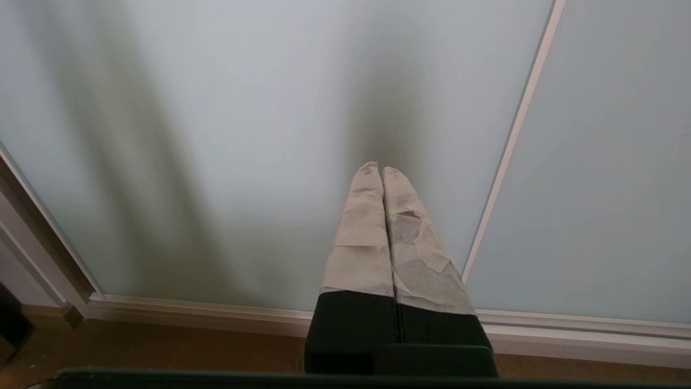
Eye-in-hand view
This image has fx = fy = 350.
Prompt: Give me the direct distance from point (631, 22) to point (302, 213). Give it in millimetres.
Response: 510

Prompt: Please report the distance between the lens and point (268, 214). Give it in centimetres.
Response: 61.0

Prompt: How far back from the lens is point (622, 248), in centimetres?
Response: 61.8

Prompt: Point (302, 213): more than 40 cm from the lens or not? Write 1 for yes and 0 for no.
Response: 1

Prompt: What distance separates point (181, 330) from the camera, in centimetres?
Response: 81.9

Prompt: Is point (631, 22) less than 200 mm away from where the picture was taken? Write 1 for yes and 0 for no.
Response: 0

